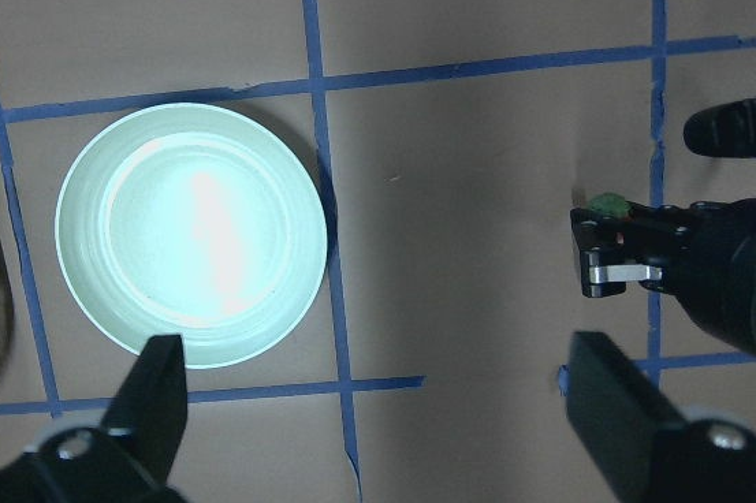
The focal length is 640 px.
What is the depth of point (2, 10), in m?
0.448
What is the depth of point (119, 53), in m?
0.452
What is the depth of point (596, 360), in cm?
13.0
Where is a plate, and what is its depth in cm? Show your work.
Location: (192, 233)
Opposite edges: (60, 198), (322, 269)
Span in the image = √((322 - 60)² + (269 - 198)²) = 271 px
True span ≈ 19.3 cm
Depth = focal length × true span / span in the image = 640 × 19.3 / 271 = 45.6 cm
